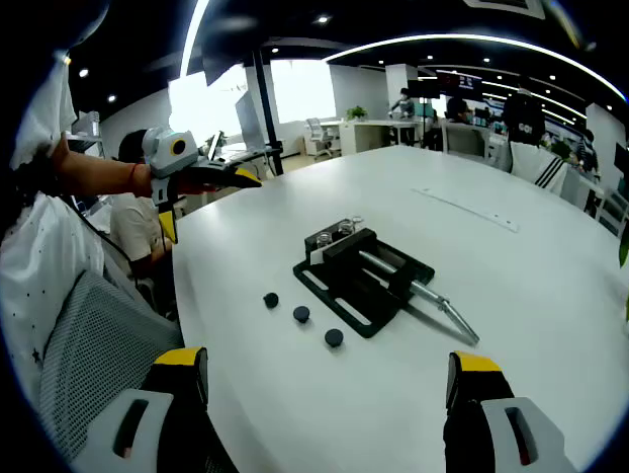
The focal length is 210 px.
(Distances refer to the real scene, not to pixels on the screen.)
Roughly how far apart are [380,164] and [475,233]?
461 mm

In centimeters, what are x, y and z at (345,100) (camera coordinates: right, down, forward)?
(72.3, -335.4, 448.1)

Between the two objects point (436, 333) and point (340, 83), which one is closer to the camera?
point (436, 333)

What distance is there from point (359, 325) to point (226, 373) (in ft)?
0.507

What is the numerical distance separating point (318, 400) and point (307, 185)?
52.9 cm

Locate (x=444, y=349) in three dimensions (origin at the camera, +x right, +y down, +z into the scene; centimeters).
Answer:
(12.8, 11.0, 16.0)

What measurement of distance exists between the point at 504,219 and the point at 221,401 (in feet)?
1.841

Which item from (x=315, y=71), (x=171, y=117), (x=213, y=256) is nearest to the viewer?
(x=213, y=256)

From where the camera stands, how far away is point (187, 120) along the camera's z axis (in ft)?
10.277

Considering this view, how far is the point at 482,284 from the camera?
21.3 centimetres

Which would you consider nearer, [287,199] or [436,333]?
[436,333]

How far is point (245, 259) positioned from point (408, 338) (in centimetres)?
27.3

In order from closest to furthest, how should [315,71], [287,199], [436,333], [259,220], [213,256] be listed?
[436,333] → [213,256] → [259,220] → [287,199] → [315,71]

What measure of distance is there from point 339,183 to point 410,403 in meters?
0.529

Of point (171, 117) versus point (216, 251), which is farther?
point (171, 117)

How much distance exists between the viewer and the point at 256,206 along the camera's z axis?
0.536 meters

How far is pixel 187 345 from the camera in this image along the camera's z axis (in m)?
0.213

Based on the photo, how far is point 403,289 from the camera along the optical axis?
0.685ft

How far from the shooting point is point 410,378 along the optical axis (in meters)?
0.147

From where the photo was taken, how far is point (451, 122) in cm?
136.9

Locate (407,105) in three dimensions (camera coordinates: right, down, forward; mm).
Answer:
(1553, -2273, 2937)

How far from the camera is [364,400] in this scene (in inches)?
5.52

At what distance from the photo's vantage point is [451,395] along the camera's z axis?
57mm
